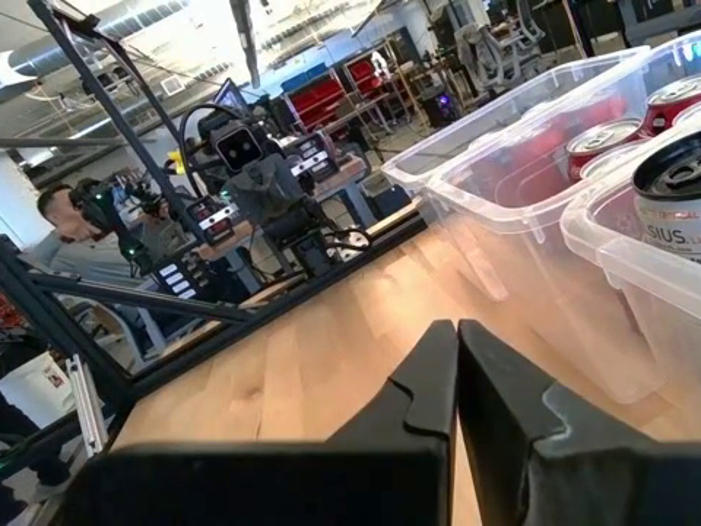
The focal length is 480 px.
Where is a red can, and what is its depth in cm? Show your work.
Position in the image: (612, 133)
Opposite edges: (568, 165), (636, 118)
Apparent size = √((636 − 568)² + (165 − 118)²) = 83 px
Actual size ≈ 6.7 cm
Depth = focal length × actual size / apparent size = 480 × 6.7 / 83 = 38.7 cm
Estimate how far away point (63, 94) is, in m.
4.126
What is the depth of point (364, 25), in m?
4.485
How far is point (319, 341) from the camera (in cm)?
58.0
